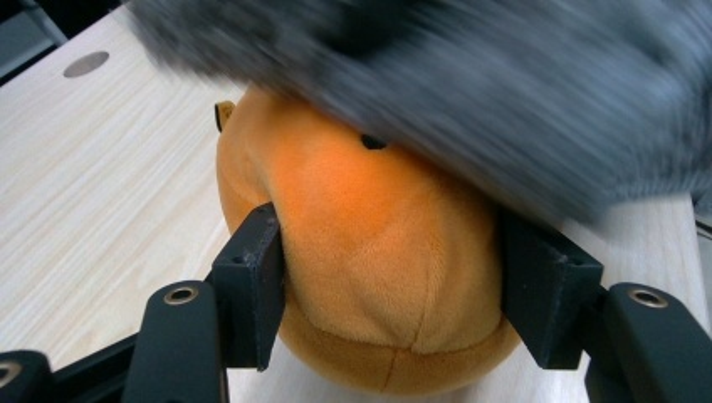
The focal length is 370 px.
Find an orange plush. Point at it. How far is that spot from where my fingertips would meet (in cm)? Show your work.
Where the fingertips would meet: at (386, 225), depth ≈ 11.4 cm
Orange plush: at (397, 326), depth ≈ 7.5 cm
Ahead = object depth − fingertip depth = 7.5 − 11.4 = -3.9 cm
Right of the fingertips ≈ -0.1 cm
Down from the fingertips ≈ 1.8 cm
Total distance = √(ahead² + right² + down²) = √((-3.9)² + (-0.1)² + 1.8²) = 4.3 cm
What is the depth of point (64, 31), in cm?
161.9
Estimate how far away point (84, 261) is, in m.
0.22
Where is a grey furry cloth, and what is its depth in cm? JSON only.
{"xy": [548, 94], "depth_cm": 7.7}
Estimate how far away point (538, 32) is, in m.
0.08
